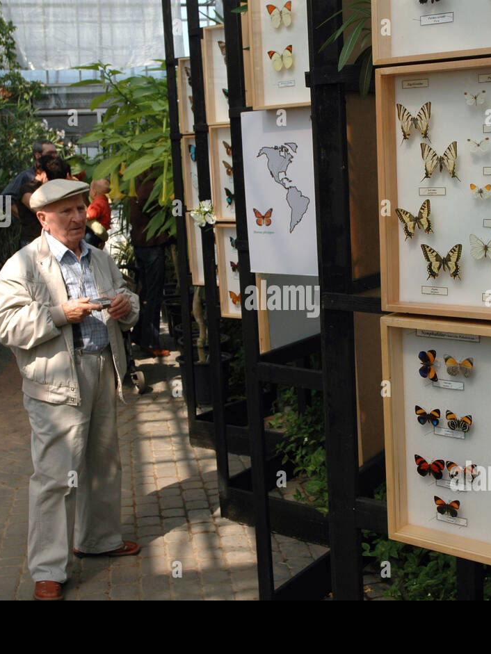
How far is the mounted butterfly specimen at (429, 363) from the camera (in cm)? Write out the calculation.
Edges: (430, 349), (432, 382)
Physical size ≈ 9.2 cm
Size in the image = √((432 − 430)² + (382 − 349)²) = 33 px
Focal length ≈ 900 px
Depth = focal length × physical size ÷ size in the image = 900 × 9.2 ÷ 33 = 250.9 cm
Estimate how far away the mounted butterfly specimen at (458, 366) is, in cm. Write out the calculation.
Edges: (445, 366), (473, 366)
Physical size ≈ 7.9 cm
Size in the image = 473 − 445 = 28 px
Depth = focal length × physical size ÷ size in the image = 900 × 7.9 ÷ 28 = 253.9 cm
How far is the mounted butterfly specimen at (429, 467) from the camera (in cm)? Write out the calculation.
Edges: (414, 461), (445, 467)
Physical size ≈ 9.1 cm
Size in the image = √((445 − 414)² + (467 − 461)²) = 32 px
Depth = focal length × physical size ÷ size in the image = 900 × 9.1 ÷ 32 = 255.9 cm
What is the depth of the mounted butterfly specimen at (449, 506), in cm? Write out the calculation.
Edges: (433, 500), (460, 506)
Physical size ≈ 7.7 cm
Size in the image = √((460 − 433)² + (506 − 500)²) = 28 px
Depth = focal length × physical size ÷ size in the image = 900 × 7.7 ÷ 28 = 247.5 cm
